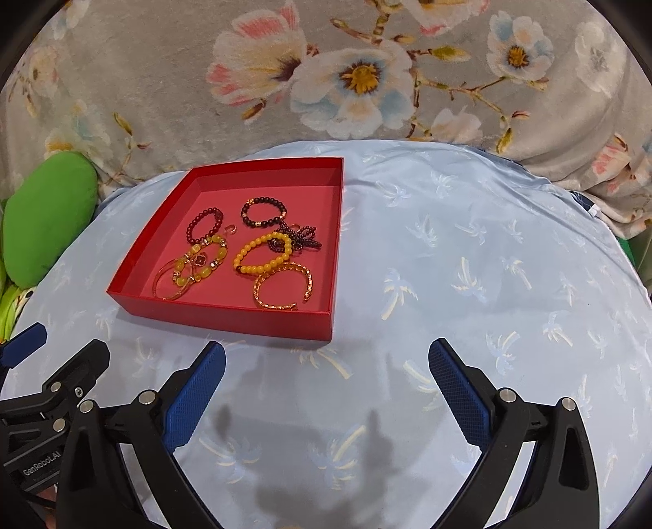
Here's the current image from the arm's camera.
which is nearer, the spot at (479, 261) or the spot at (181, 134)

the spot at (479, 261)

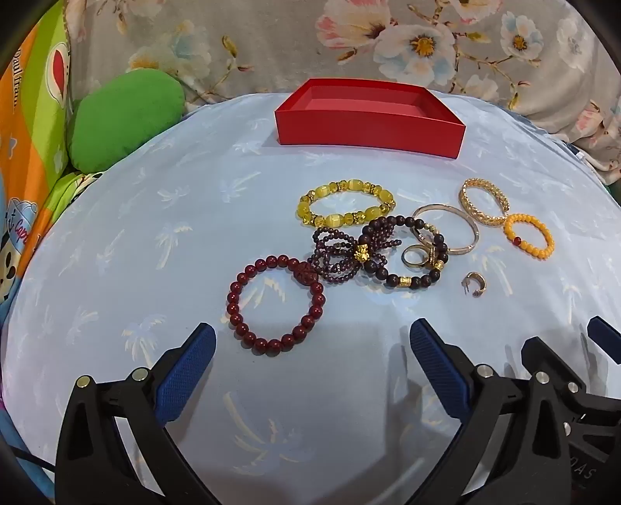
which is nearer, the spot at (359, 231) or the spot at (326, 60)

the spot at (359, 231)

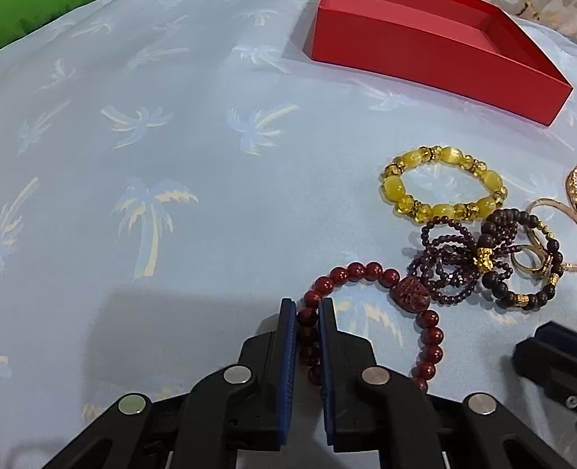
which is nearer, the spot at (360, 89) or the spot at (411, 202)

the spot at (411, 202)

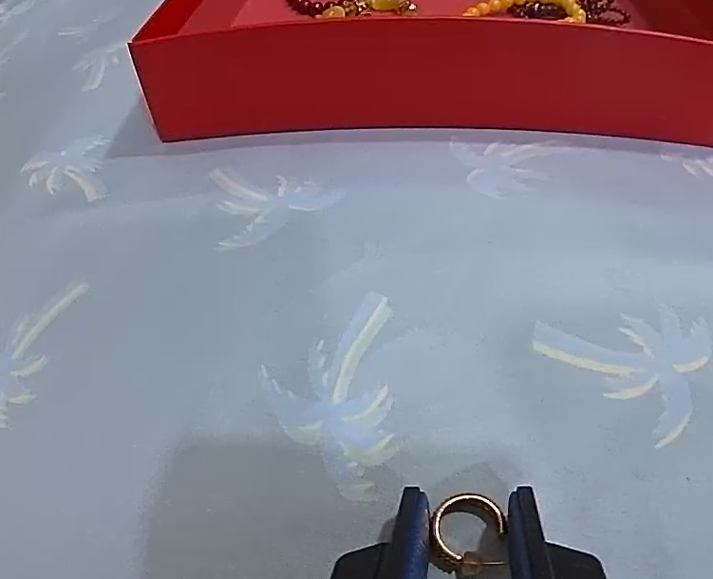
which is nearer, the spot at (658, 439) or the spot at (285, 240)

the spot at (658, 439)

